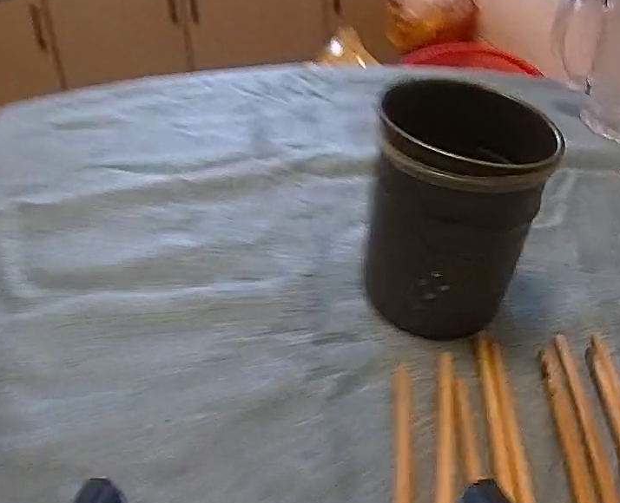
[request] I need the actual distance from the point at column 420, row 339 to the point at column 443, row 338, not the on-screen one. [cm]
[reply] 1.1 centimetres
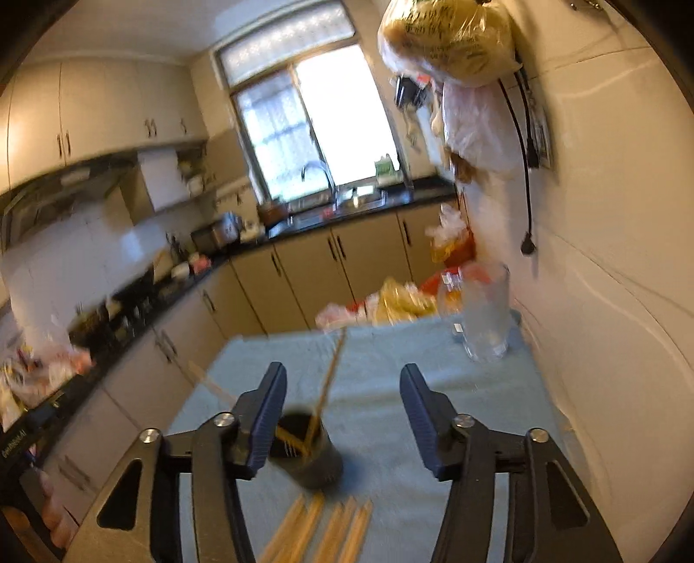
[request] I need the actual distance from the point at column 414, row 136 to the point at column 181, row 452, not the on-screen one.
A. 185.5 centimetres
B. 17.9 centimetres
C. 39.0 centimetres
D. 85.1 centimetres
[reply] A. 185.5 centimetres
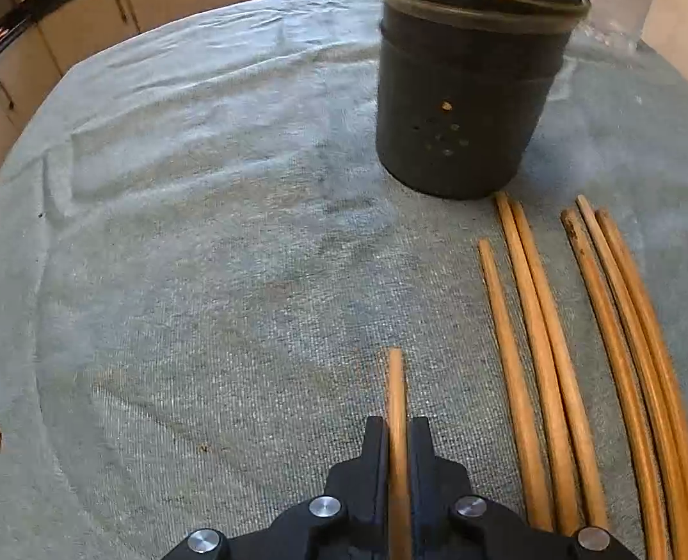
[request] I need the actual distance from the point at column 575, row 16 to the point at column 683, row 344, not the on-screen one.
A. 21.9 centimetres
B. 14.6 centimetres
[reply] B. 14.6 centimetres
